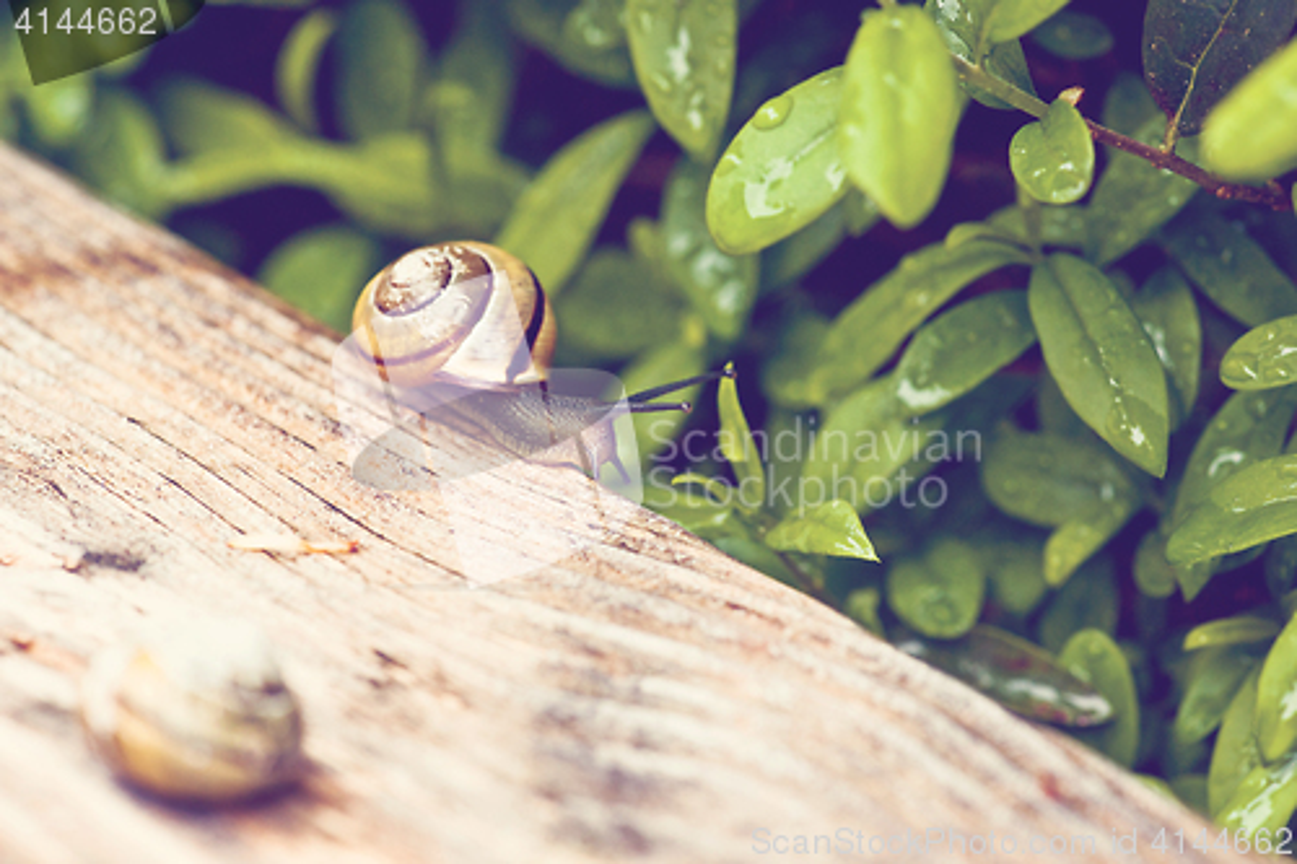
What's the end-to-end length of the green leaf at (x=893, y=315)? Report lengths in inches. 1.0 in
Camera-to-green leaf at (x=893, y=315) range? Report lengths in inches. 4.4 in
